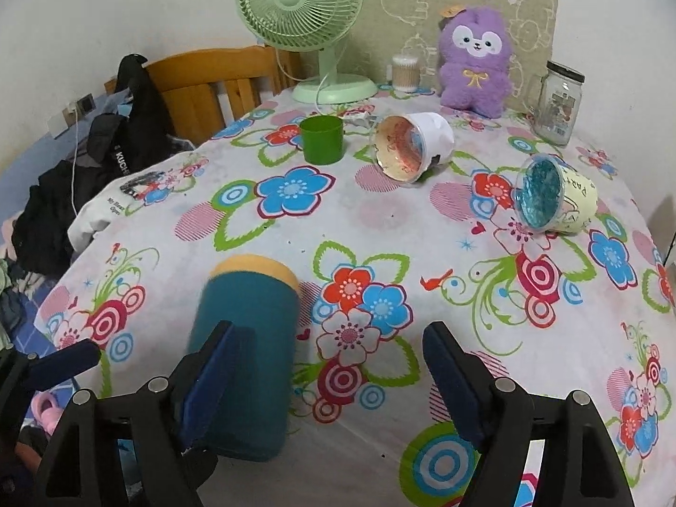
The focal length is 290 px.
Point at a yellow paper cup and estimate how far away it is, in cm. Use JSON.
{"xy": [559, 206], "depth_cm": 19.1}
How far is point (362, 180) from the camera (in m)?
0.305
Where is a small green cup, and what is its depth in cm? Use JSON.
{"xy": [321, 132], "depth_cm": 30.2}
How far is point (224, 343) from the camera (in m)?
0.097
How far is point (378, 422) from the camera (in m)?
0.146
